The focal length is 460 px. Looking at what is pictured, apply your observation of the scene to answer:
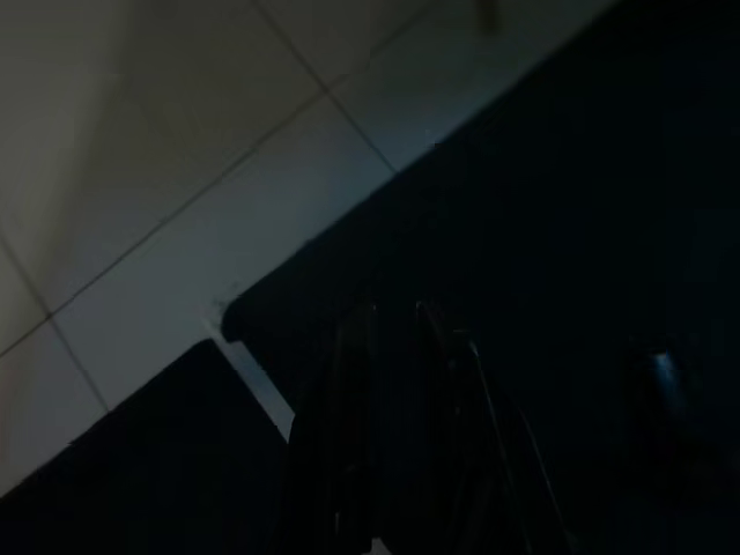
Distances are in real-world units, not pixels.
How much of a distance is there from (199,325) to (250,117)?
0.367m

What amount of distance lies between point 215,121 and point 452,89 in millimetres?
415

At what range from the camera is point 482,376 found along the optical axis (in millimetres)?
79

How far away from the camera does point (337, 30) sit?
2.657 ft

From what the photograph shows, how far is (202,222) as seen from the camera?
0.788 meters

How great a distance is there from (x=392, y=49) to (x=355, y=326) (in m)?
0.826

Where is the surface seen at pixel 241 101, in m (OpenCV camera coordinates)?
(-0.223, -0.310, 0.807)

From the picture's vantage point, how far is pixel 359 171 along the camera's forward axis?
2.541 ft

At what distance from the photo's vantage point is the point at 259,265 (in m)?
0.764

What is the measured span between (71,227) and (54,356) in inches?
8.95

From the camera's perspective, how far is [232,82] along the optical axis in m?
0.812

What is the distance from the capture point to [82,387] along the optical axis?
77.3cm

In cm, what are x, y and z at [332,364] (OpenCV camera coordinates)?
(-0.6, 1.5, 7.9)

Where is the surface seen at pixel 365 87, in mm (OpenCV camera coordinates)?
(-5, -329, 796)

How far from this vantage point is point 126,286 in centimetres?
78.8

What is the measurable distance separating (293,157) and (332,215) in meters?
0.125

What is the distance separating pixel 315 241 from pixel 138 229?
0.315m

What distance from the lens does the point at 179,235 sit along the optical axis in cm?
78.9
